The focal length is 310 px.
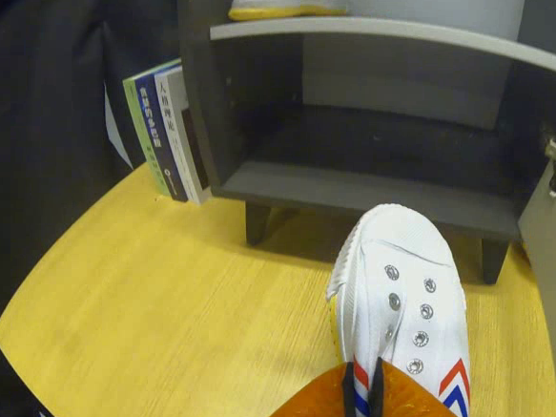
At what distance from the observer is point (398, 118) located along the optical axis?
481 mm

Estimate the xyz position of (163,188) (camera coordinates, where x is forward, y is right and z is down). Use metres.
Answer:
(0.572, -0.222, -0.048)

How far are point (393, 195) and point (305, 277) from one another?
0.17 metres

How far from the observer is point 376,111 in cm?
51.4

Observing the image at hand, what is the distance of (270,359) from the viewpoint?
1.021ft

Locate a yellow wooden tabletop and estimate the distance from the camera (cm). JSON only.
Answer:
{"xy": [171, 336], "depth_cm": 35.1}

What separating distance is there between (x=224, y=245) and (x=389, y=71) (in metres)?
0.42

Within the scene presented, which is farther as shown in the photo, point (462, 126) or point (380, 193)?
point (462, 126)

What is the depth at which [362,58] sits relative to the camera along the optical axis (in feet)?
1.52

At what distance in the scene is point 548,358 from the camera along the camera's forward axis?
0.23 meters

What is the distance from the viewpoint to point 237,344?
0.33 metres

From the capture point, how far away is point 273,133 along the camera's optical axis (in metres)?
0.46

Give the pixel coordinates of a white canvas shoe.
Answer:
(401, 297)

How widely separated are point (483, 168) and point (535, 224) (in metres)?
0.15

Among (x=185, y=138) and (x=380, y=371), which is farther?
(x=185, y=138)

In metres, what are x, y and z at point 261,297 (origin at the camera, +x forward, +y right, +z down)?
(0.383, -0.025, 0.126)

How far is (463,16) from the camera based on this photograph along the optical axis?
32.7 centimetres

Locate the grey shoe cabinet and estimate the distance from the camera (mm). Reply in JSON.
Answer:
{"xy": [380, 59], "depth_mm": 453}

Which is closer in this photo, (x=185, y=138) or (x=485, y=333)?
(x=485, y=333)

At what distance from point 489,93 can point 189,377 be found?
2.107 ft
